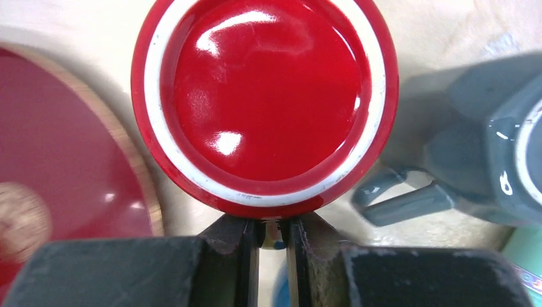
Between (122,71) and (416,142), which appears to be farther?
(122,71)

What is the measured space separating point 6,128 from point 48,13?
102 millimetres

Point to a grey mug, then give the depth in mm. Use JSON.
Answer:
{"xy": [492, 160], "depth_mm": 97}

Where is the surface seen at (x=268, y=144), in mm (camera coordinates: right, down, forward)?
(-3, -4, 92)

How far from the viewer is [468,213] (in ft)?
0.408

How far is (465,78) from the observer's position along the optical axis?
11.6 cm

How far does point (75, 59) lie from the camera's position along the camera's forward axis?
0.218 metres

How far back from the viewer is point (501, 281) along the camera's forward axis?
1.30 inches

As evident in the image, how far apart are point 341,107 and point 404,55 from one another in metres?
0.137

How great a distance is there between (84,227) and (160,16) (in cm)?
22.7

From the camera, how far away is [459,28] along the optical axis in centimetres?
18.9

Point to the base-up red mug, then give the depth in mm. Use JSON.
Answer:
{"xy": [265, 96], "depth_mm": 91}

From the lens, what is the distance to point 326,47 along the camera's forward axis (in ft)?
0.292

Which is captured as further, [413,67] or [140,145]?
[140,145]

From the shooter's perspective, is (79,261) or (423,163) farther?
(423,163)

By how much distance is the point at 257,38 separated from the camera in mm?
88

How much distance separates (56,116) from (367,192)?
0.250 m

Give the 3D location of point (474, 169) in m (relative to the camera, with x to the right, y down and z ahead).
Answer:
(0.074, 0.004, 0.103)

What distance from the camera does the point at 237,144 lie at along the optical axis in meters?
0.092
